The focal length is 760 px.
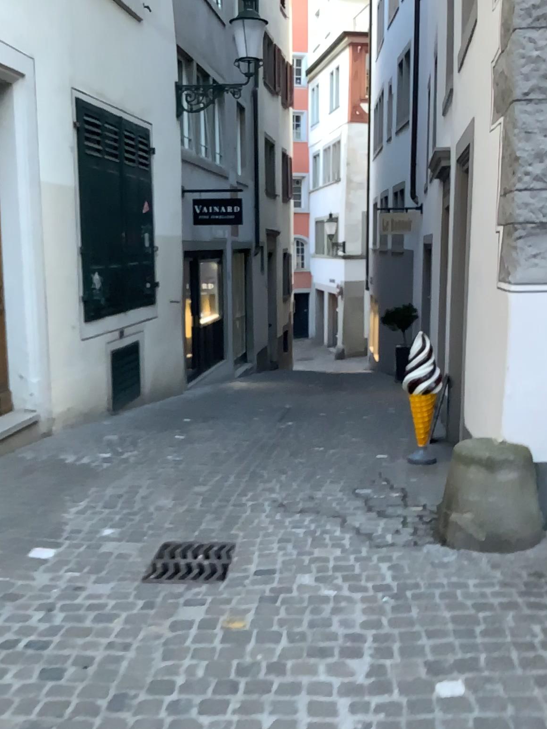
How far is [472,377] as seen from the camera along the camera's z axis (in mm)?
4612

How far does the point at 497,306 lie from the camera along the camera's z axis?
366 centimetres

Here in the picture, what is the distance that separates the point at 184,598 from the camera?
10.4 ft

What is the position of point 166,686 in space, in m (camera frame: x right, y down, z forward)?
(-0.34, 1.03, 2.45)

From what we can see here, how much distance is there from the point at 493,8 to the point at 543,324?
1.72 m

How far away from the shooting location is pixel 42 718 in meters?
2.28

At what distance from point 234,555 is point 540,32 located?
277 centimetres

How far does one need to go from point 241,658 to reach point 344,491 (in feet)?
6.74

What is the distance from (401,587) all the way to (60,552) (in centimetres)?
164

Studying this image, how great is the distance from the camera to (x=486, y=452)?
3.57 m

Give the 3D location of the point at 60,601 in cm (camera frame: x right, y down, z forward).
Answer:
(-86, 96, 312)

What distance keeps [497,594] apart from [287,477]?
2.10 m

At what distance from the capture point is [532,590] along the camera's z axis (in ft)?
9.86

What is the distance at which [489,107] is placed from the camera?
13.3 feet

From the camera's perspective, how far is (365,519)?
4044 mm

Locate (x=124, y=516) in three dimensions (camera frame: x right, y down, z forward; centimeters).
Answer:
(-82, 84, 422)

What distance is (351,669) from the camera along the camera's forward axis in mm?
2505
